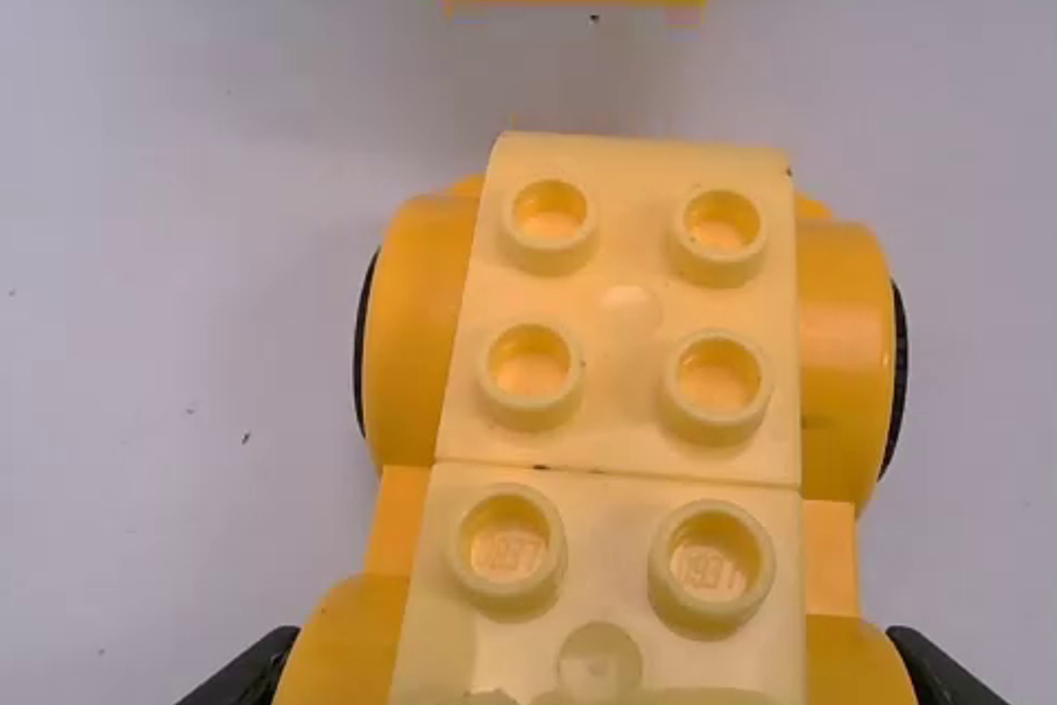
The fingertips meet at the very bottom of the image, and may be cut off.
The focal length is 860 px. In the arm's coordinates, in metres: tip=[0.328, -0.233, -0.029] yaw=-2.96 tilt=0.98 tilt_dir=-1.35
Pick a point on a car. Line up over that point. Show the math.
Car: at (626, 360)
Spot straight below the gripper: (582, 679)
Error right in the image ~ 0.007 m
Error up in the image ~ 0.023 m
Image right, in the arm's axes = (cos(yaw), sin(yaw)) = (cos(-2.96), sin(-2.96)) = (-0.984, -0.181)
Image up, in the arm's axes = (-sin(yaw), cos(yaw)) = (0.181, -0.984)
Move = error right * image right + error up * image up = 0.007 * (-0.984, -0.181) + 0.023 * (0.181, -0.984) = (-0.003, -0.024) m
Target = tip + move = (0.328, -0.233) + (-0.003, -0.024) = (0.325, -0.257) m
Distance to move = sqrt((-0.003)**2 + (-0.024)**2) = 0.024 m
Lined up already (within 0.02 m)? 0.024 >= 0.02, so no
